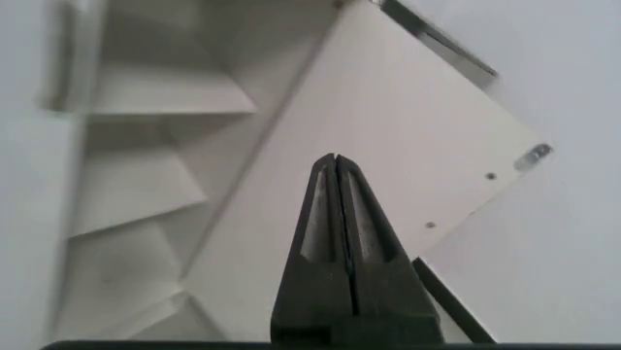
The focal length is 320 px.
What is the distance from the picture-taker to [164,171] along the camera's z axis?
0.411 meters

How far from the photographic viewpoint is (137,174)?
0.385 metres

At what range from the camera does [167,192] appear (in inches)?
15.45

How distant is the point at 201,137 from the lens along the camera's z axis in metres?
0.416

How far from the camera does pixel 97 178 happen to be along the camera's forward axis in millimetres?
351

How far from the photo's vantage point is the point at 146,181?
38.6 cm

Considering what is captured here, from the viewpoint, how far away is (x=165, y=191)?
0.393 meters
